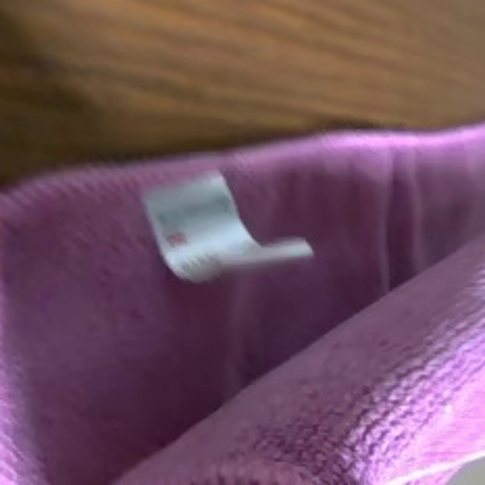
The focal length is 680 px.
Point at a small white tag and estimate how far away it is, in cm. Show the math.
Location: (205, 240)
Edges: (215, 173), (236, 264)
Apparent size = √((236 - 215)² + (264 - 173)²) = 93 px
Actual size ≈ 2.3 cm
Depth = focal length × actual size / apparent size = 680 × 2.3 / 93 = 16.8 cm
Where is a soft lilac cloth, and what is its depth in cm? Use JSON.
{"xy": [111, 427], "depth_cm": 14.4}
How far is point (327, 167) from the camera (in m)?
0.198
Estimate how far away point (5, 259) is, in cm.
12.3
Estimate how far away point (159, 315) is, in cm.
15.2
